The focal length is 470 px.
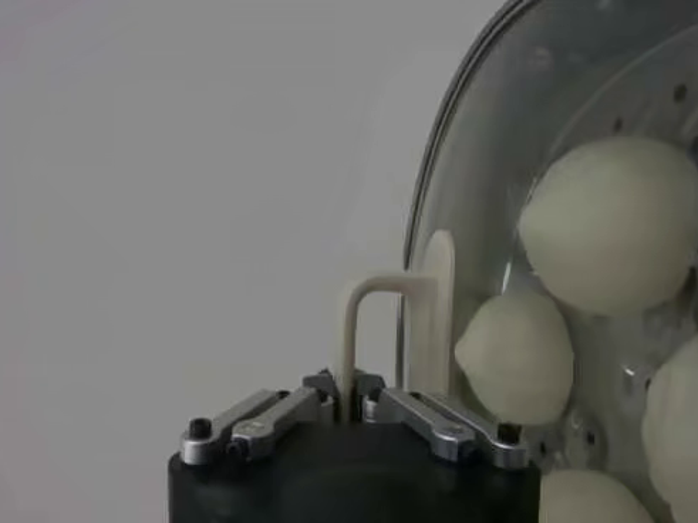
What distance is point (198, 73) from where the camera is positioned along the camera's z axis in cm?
52.2

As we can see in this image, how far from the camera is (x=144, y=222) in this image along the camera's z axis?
52.2 centimetres

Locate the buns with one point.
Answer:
(619, 222)

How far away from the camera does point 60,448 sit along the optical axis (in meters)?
0.527

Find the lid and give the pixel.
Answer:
(492, 157)

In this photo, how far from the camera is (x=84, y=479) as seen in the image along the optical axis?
527 millimetres

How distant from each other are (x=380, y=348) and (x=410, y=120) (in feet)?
0.877

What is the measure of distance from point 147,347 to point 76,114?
279 mm

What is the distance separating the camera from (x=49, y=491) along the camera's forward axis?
52.7 cm

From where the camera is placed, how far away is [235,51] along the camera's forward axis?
0.526m

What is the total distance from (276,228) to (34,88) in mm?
320

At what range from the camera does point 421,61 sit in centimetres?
54.9

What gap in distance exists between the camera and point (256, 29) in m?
0.528

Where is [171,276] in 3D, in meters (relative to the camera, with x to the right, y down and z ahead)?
(-0.204, 0.017, 0.525)

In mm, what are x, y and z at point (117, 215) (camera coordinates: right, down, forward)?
(-266, -53, 523)

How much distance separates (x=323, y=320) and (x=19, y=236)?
367 mm
